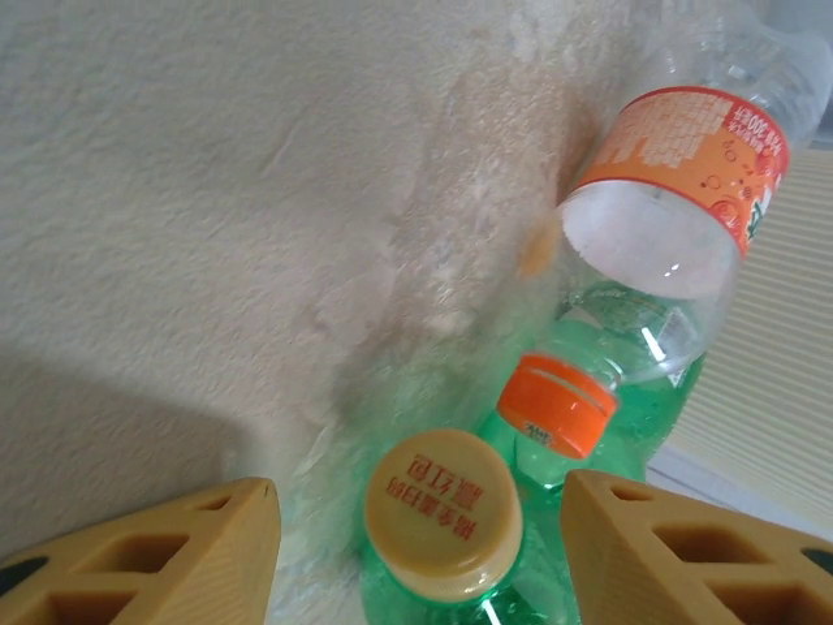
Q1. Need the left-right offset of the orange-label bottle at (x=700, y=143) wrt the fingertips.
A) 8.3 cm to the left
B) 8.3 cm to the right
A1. B

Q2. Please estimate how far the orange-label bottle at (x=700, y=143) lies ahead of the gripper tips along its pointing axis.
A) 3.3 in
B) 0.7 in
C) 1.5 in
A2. A

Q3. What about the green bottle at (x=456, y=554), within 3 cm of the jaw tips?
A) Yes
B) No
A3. A

